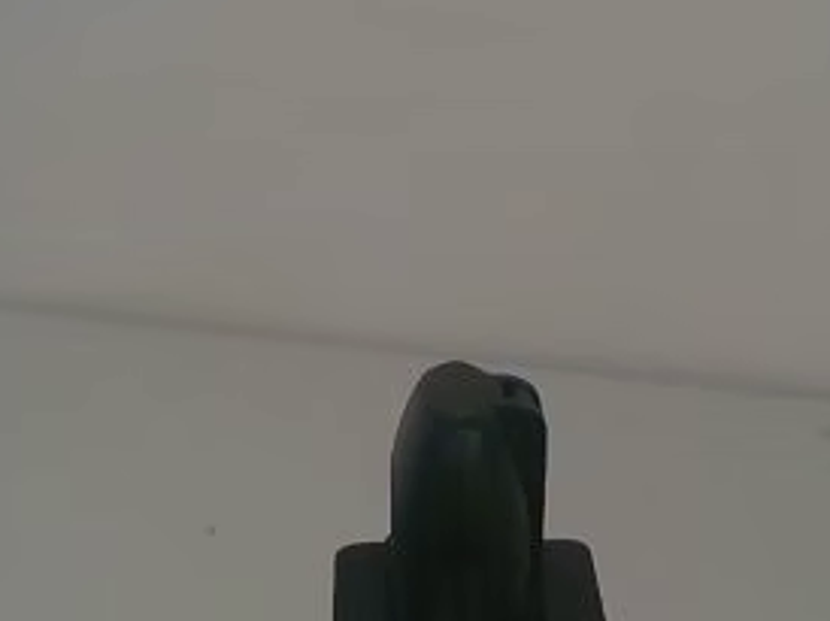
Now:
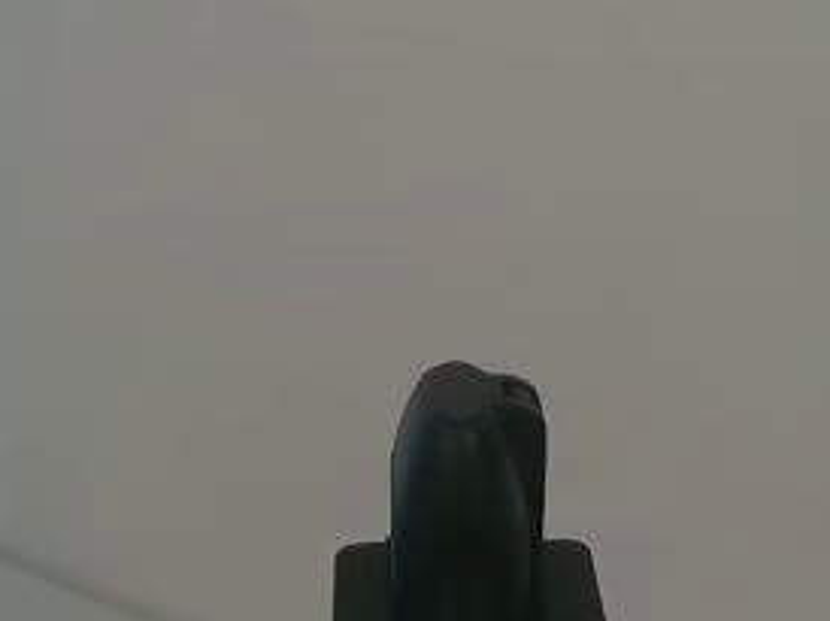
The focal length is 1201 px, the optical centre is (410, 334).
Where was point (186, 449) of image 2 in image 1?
out of view
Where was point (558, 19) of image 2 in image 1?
out of view
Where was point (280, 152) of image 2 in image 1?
out of view
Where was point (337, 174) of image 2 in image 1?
out of view
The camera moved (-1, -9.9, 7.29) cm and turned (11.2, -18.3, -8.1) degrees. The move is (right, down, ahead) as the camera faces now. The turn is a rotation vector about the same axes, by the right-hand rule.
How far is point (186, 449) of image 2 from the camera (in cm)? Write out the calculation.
Match in image 1: out of view, so can't triangulate
Depth ≈ 67.0 cm
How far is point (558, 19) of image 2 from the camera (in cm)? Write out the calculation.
Match in image 1: out of view, so can't triangulate
Depth ≈ 49.8 cm
